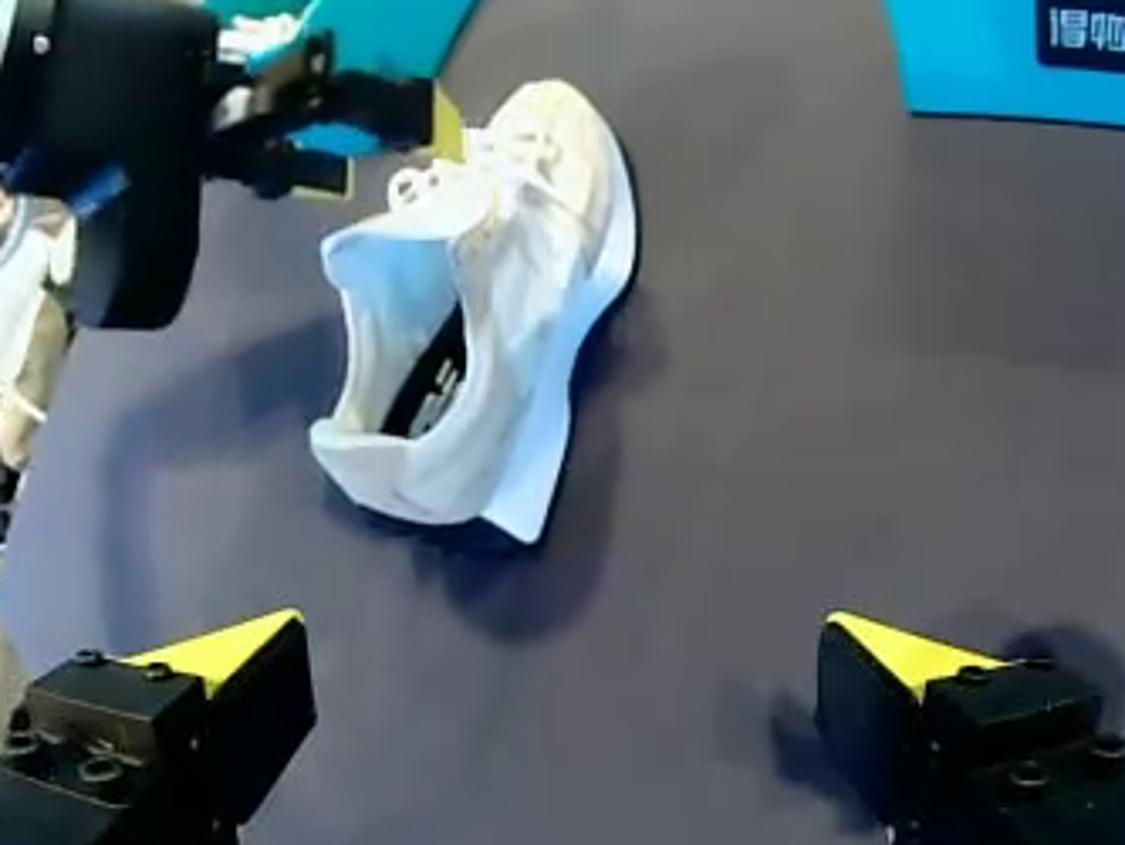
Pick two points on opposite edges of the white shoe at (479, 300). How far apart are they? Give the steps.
Real size ≈ 14.3 cm
Endpoints: (326, 247), (584, 337)
Size in the image = √((584 - 326)² + (337 - 247)²) = 273 px
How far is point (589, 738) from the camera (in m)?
0.311
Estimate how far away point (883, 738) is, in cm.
8.1
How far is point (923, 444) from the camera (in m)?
0.291
